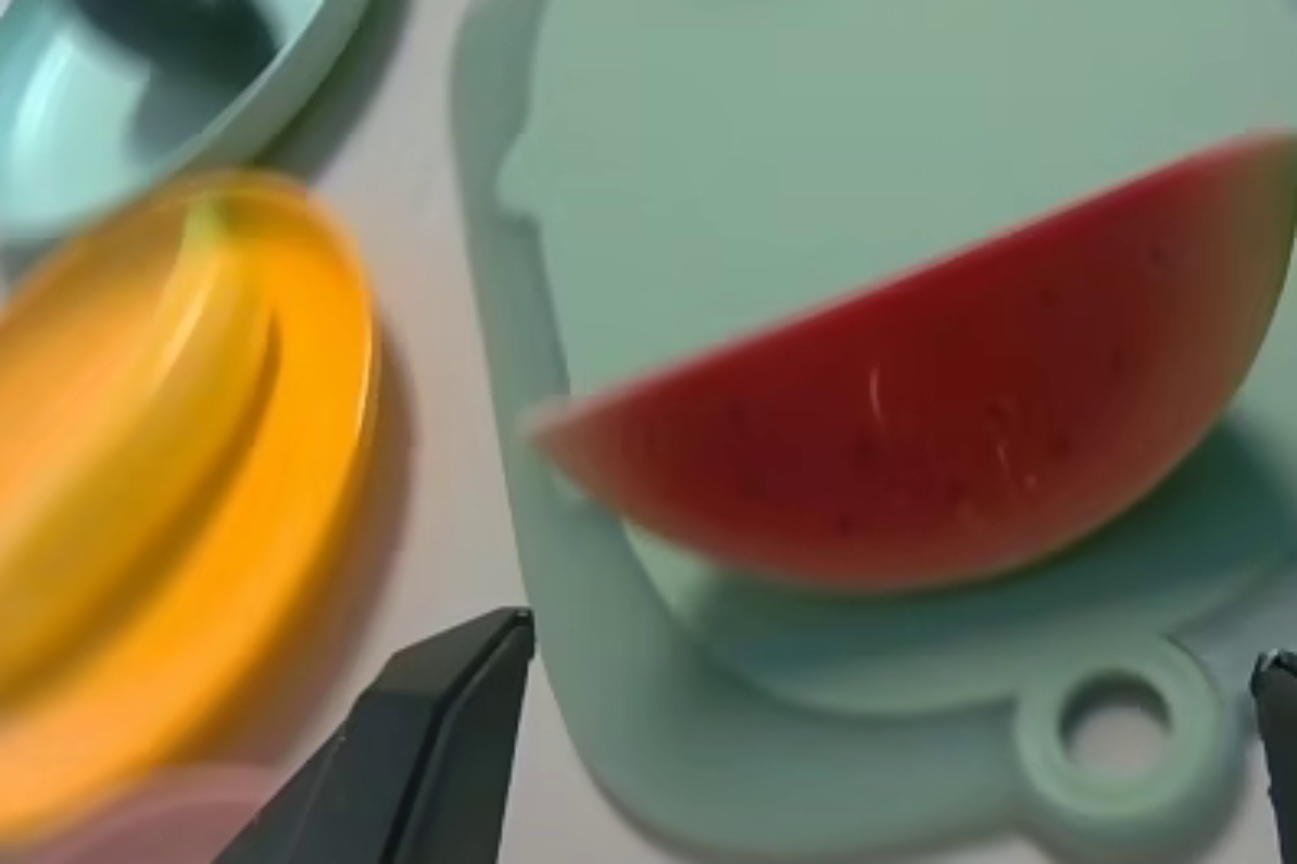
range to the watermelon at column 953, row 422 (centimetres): 21.6
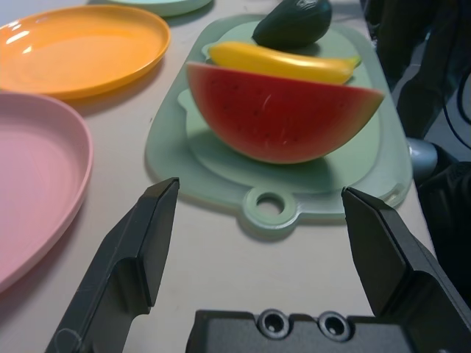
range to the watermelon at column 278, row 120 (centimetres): 20.2
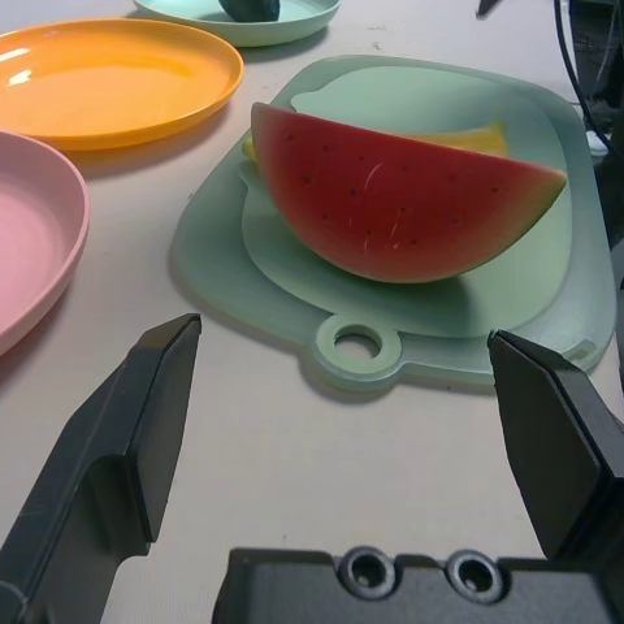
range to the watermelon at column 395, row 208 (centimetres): 21.5
